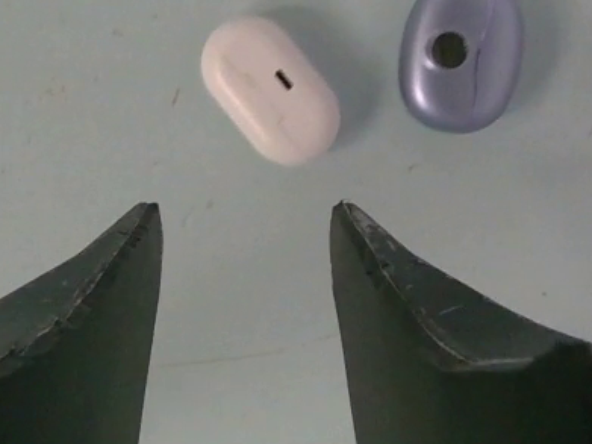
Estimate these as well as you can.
Teleop here, how wide is the white case at (x=270, y=90) so I can set the jaws? Give it in cm. -> Probably around 4.0 centimetres.
What does the white case at (x=270, y=90) measure lengthwise? Give it in cm. -> Roughly 6.7 centimetres.
What's the depth to the lavender case at (x=461, y=53)? Give it in cm. -> It's 25.8 centimetres away.
How far apart are the white case at (x=270, y=90) and the lavender case at (x=461, y=53) in real space, point to point? Give it in cm. -> Somewhere around 7.7 centimetres.
